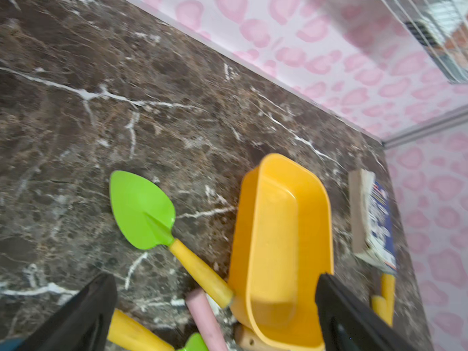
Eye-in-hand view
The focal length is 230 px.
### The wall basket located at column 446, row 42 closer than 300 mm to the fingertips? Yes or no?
no

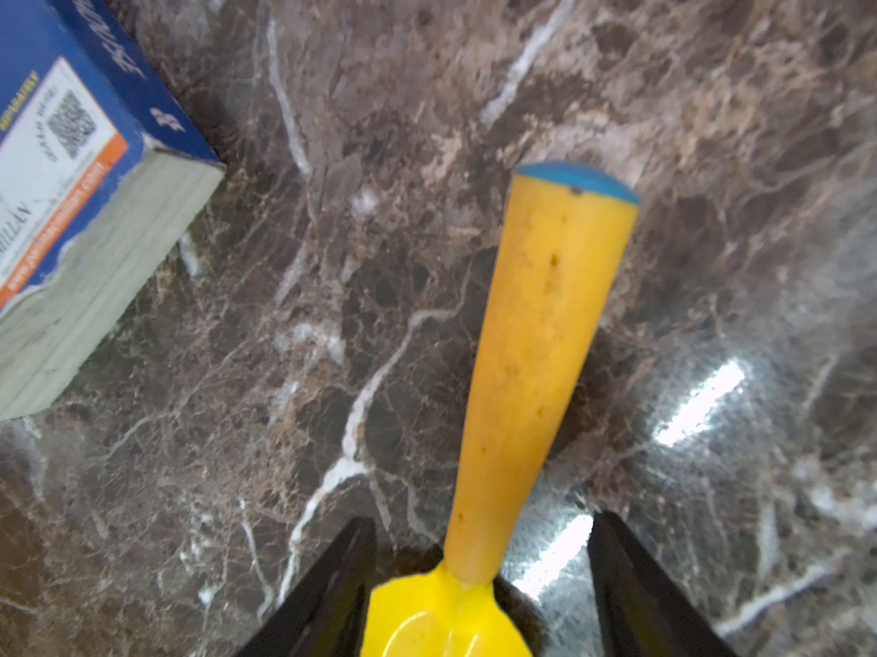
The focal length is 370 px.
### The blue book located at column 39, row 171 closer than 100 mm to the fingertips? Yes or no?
no

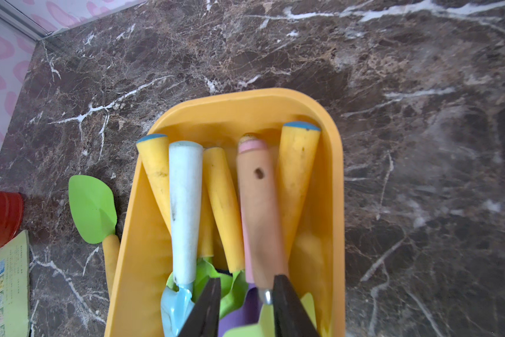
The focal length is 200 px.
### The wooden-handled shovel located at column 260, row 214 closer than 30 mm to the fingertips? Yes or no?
no

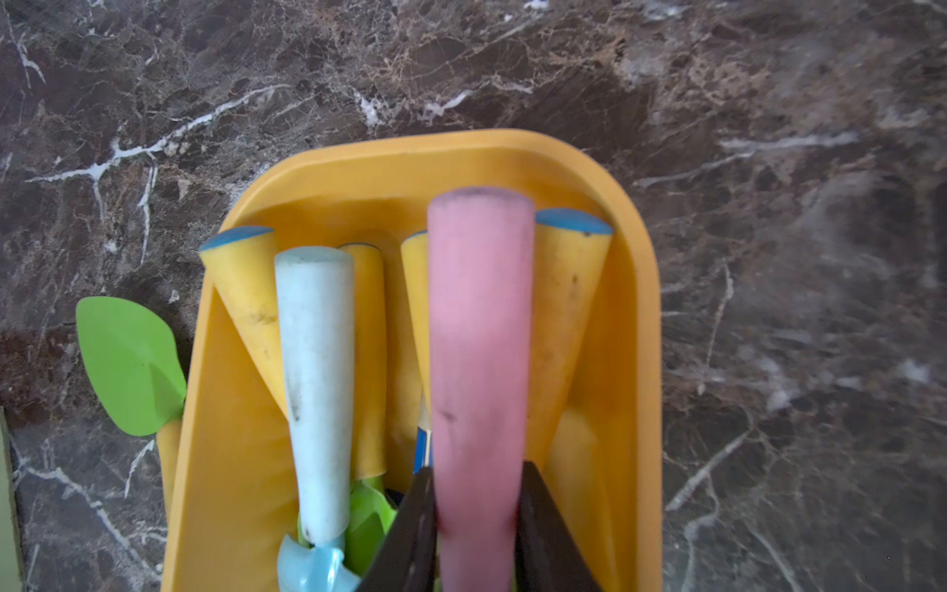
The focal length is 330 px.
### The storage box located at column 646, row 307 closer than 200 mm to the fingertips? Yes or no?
yes

